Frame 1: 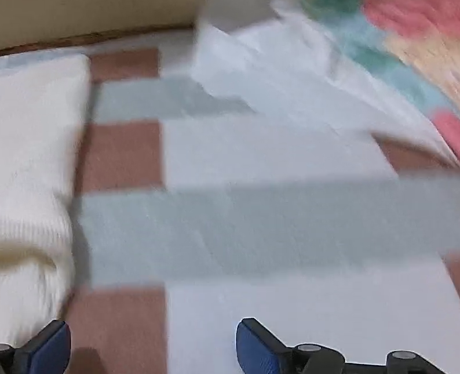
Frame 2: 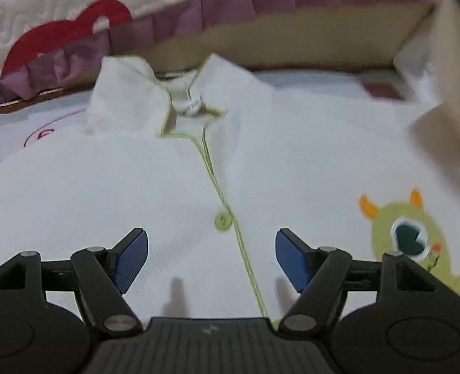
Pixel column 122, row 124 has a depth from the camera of 32 cm.
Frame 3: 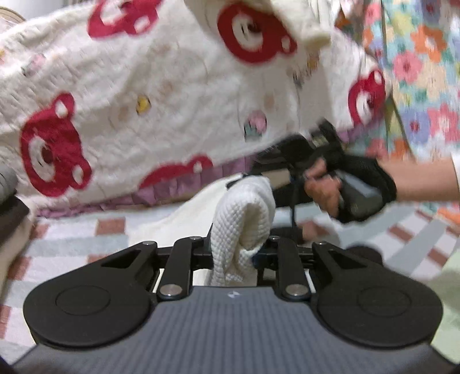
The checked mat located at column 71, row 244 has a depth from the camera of 32 cm.
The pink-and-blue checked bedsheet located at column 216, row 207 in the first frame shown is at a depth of 22 cm.
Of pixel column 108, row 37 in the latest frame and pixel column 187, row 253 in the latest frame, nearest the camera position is pixel column 187, row 253 in the latest frame.
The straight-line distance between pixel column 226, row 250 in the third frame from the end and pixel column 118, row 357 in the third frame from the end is 7 cm.
